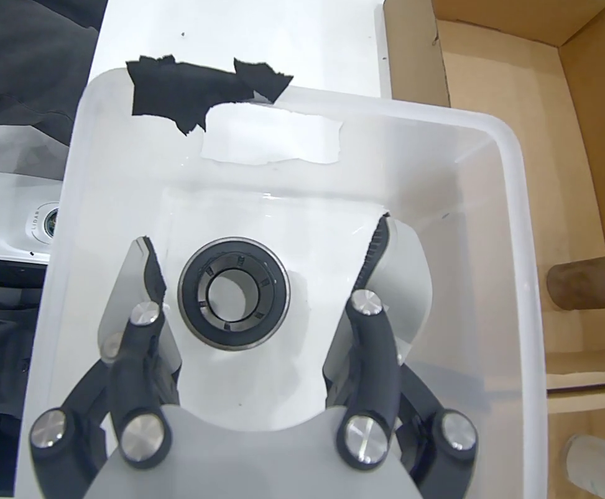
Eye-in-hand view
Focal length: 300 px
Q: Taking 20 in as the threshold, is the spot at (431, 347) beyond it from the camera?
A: No
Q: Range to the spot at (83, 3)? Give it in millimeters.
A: 362 mm, roughly.
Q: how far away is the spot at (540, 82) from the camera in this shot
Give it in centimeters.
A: 29.4 cm from the camera.
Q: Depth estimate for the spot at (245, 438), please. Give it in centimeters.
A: It's about 5.9 cm away.
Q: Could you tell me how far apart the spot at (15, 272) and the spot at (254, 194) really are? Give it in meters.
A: Somewhere around 0.420 m.
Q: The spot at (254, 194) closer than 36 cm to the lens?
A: Yes
